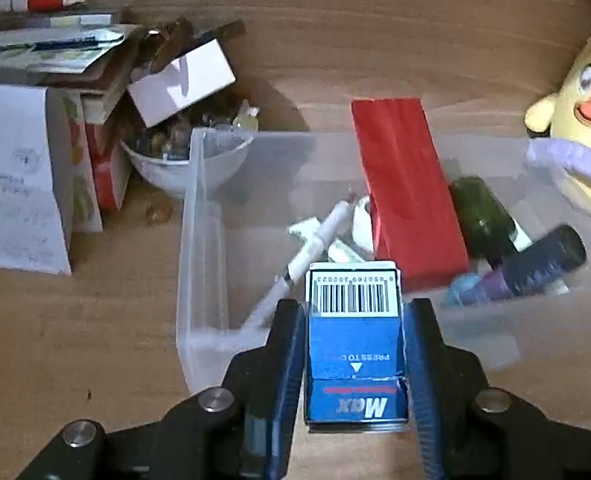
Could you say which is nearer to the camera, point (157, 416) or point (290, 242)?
point (157, 416)

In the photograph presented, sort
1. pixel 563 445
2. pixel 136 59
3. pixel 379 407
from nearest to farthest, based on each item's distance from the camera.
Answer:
pixel 563 445 < pixel 379 407 < pixel 136 59

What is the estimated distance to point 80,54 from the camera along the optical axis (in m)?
0.236

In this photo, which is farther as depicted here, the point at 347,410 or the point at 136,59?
the point at 136,59

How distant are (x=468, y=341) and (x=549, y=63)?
0.342 metres

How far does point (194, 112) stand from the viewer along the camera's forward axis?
325 mm

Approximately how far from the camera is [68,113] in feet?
0.857

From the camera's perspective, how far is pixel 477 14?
1.162ft

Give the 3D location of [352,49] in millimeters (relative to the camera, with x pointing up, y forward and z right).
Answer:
(163, 369, 47)

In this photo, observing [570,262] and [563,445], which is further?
[570,262]

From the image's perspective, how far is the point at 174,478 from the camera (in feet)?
0.202

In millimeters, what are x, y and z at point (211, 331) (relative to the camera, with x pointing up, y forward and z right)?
(-35, 172, -33)

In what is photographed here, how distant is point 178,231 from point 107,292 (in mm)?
73

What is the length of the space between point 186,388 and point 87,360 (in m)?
0.062

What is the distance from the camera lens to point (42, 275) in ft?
0.930

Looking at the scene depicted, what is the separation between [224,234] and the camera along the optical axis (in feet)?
1.054

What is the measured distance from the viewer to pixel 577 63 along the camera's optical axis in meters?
0.349

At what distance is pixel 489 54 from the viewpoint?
1.254 feet

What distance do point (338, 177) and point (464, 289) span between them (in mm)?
115

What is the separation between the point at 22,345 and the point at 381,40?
1.185ft

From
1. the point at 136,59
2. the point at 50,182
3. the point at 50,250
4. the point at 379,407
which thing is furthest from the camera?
the point at 136,59

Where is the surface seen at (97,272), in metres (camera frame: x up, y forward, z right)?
(-0.024, 0.292, -0.135)

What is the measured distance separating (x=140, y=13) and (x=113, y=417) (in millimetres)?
294
